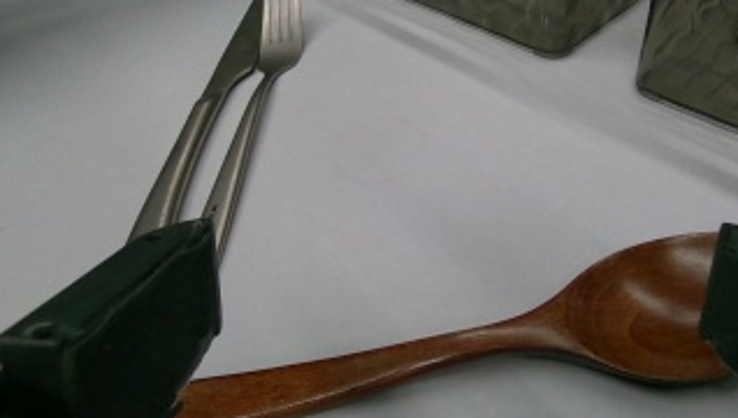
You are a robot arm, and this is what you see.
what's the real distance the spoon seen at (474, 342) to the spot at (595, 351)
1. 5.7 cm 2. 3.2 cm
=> 2
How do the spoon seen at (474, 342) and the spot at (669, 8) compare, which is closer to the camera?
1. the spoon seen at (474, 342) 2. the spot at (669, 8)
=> 1
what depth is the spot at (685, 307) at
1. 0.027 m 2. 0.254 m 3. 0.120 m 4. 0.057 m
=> 3
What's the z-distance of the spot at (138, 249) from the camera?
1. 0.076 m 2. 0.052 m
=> 1
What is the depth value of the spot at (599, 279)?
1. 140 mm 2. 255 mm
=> 1
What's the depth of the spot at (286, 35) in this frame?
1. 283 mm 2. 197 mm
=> 1
